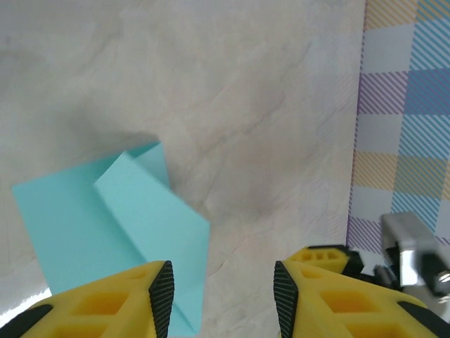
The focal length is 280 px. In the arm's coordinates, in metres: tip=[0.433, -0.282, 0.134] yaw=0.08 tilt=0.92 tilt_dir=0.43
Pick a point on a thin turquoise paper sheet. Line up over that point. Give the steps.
Thin turquoise paper sheet: pixel (102, 217)
Spot straight below the gripper: (75, 209)
Error right in the image ≈ 0.015 m
Error up in the image ≈ -0.009 m
Image right, in the arm's axes = (cos(yaw), sin(yaw)) = (cos(0.08), sin(0.08)) = (0.997, 0.080)
Image up, in the arm's axes = (-sin(yaw), cos(yaw)) = (-0.080, 0.997)
Move = error right × image right + error up × image up = 0.015 × (0.997, 0.080) + (-0.009) × (-0.080, 0.997) = (0.016, -0.008) m
New position = tip + move = (0.433, -0.282) + (0.016, -0.008) = (0.449, -0.290) m
Length of the move = √(0.016² + (-0.008)²) = 0.018 m
Lined up already (within 0.02 m)? 0.018 < 0.02, so yes
